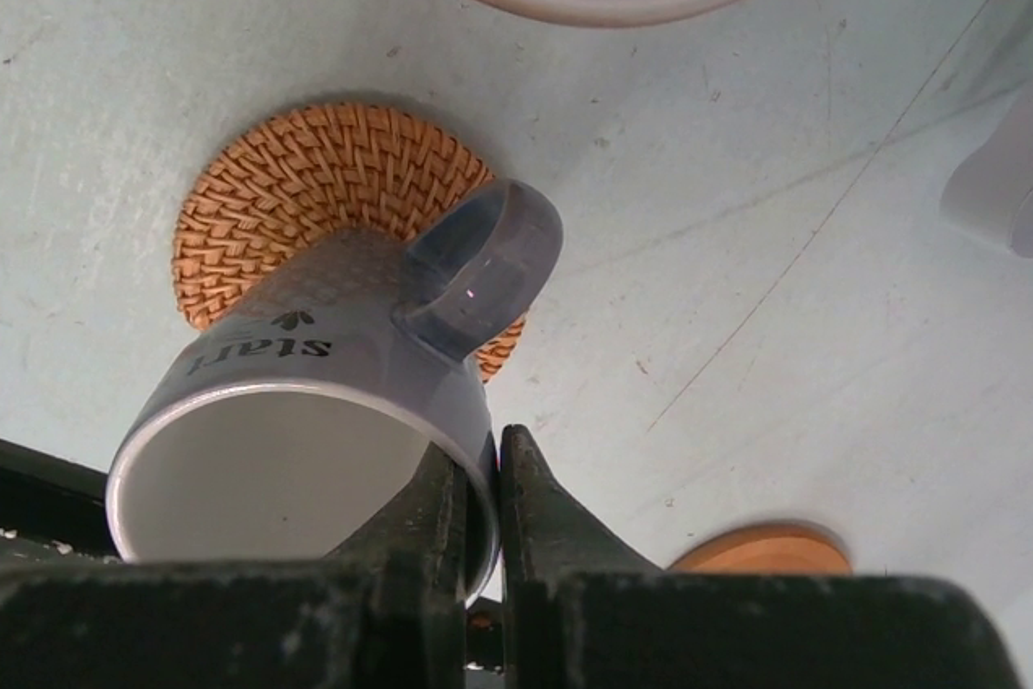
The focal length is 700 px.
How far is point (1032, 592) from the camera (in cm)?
32.1
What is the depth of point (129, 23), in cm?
16.4
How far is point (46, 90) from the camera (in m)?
0.17
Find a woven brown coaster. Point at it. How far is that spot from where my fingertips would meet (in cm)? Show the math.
Where the fingertips would meet: pixel (484, 441), depth ~ 14.9 cm
Woven brown coaster: pixel (346, 164), depth ~ 18.2 cm
Forward = object depth - fingertip depth = 18.2 - 14.9 = 3.3 cm
Right of the fingertips ~ -3.6 cm
Down from the fingertips ~ -6.8 cm
Distance = sqrt(forward**2 + right**2 + down**2) = sqrt(3.3**2 + (-3.6)**2 + (-6.8)**2) = 8.4 cm
